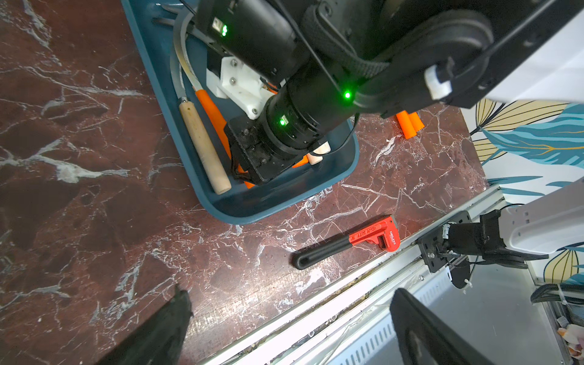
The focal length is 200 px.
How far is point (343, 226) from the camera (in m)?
0.37
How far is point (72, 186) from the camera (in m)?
0.23
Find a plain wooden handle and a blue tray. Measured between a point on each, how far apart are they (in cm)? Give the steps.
Plain wooden handle: at (217, 178), depth ~ 27.2 cm
Blue tray: at (242, 206), depth ~ 29.5 cm
Offset across the image ~ 4.6 cm
Depth offset = 29.5 - 27.2 = 2.3 cm
Total distance = sqrt(offset across the image**2 + depth offset**2) = sqrt(4.6**2 + 2.3**2) = 5.1 cm
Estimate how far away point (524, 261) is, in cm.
34.0
